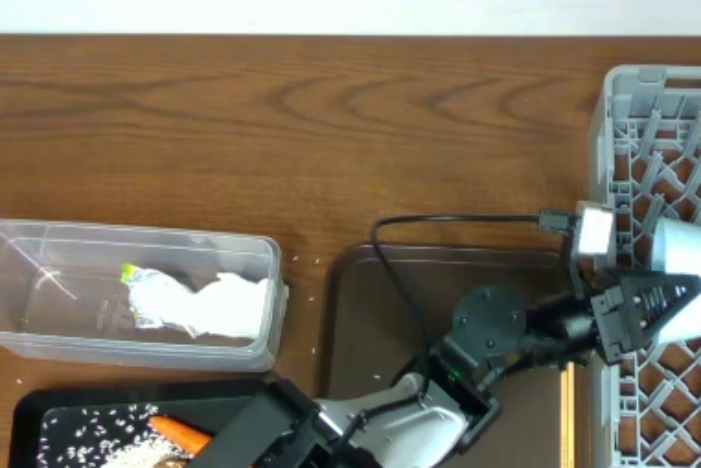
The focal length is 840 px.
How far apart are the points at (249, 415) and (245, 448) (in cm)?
1.9
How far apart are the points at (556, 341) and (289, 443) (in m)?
0.26
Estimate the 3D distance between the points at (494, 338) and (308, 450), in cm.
17.3
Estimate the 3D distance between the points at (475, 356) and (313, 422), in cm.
15.3
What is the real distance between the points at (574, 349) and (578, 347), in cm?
0.3
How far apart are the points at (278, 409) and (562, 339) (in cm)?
27.6
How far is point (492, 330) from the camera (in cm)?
61.9
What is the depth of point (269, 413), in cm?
48.9
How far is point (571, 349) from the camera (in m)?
0.69
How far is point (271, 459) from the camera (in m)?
0.52
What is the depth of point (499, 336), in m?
0.62
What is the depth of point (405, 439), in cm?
56.9
